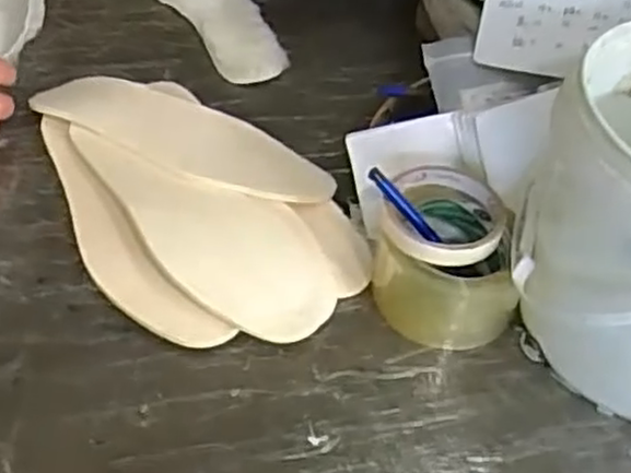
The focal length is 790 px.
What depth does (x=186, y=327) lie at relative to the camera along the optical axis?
0.54 metres

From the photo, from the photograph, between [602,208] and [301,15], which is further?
[301,15]

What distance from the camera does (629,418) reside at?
540 millimetres

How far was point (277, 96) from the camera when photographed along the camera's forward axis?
0.75 metres

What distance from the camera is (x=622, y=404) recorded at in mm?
535

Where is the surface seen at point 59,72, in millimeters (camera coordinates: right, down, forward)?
(-242, -155, 733)

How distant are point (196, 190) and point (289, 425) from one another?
0.19 m

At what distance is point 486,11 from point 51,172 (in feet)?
1.25

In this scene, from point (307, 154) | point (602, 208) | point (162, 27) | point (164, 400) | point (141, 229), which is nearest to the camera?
point (602, 208)

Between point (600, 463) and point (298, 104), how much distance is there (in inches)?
15.78

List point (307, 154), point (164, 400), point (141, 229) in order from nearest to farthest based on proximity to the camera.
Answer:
1. point (164, 400)
2. point (141, 229)
3. point (307, 154)

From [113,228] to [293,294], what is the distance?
0.471 feet

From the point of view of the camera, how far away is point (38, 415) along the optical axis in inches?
19.82

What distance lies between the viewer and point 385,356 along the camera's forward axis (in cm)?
55.4

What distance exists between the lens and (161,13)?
827mm

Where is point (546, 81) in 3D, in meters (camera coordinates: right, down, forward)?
(0.182, -0.123, 0.621)

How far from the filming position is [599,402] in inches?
21.27

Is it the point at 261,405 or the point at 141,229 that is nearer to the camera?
the point at 261,405

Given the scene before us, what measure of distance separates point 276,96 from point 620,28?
1.092 ft

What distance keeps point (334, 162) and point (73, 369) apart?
282mm

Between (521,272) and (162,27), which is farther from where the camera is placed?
(162,27)

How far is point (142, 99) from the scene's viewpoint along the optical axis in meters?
0.67

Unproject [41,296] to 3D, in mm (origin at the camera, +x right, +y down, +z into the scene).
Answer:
(-194, 42, 557)
